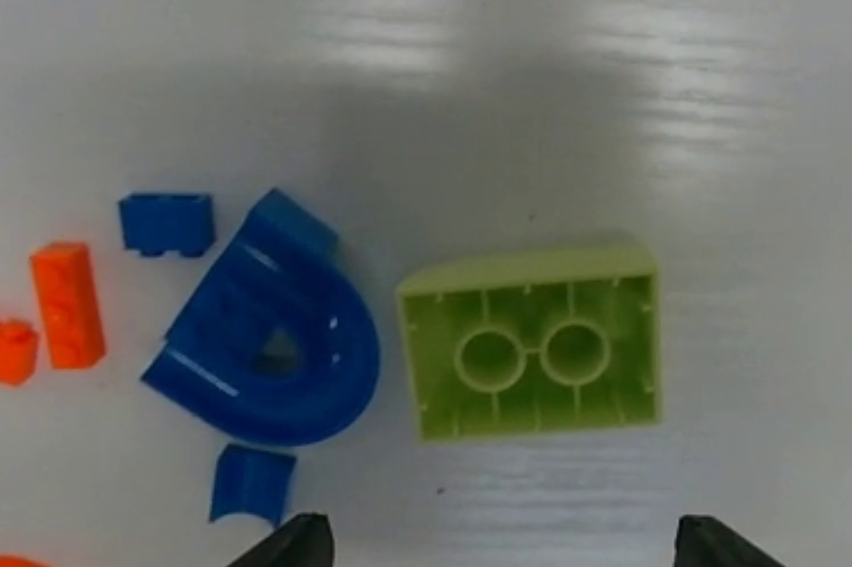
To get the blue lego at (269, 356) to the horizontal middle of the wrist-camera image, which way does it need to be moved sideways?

right

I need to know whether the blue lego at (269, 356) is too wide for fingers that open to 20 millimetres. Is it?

yes

